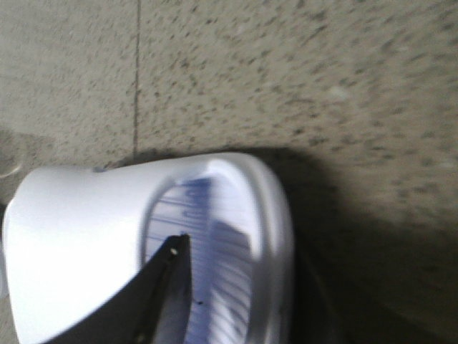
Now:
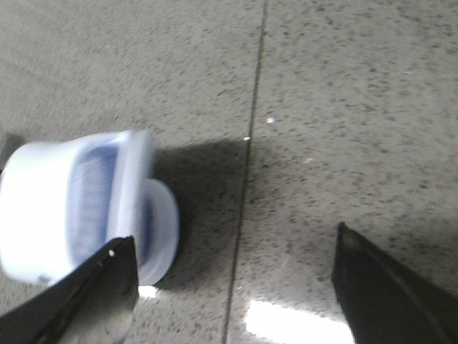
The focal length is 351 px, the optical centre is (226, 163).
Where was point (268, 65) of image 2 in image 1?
[141, 136]
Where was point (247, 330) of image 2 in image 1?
out of view
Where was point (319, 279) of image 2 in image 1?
out of view
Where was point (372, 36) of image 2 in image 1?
[232, 108]
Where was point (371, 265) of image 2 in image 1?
on the gripper
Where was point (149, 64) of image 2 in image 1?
[49, 120]
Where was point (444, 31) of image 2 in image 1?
[306, 110]
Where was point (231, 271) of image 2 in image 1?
out of view
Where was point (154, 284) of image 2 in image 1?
out of view
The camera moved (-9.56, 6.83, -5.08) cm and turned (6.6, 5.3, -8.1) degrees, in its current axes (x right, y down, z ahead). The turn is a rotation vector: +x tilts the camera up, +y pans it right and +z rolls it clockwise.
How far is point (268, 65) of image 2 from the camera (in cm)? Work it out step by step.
Same point in image 1: (141, 136)
Lens distortion: small
With the camera's turn undone = (141, 136) rotated by (-6.6, -5.3, 8.1) degrees = (108, 162)
Disparity in x = 108 − 268 = -160 px
Pixels from centre = 108 − 226 = -118 px
Depth = (focal length × move right − pixels from centre × move ahead) / disparity = (351 × (-9.56) − (-118) × (-5.08)) / (-160) = (-3355.56 − 599.44) / (-160) = -3955 / (-160) = 24.7 cm
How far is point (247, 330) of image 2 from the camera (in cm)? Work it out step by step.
Same point in image 1: out of view, so can't triangulate
Estimated depth ≈ 20.4 cm
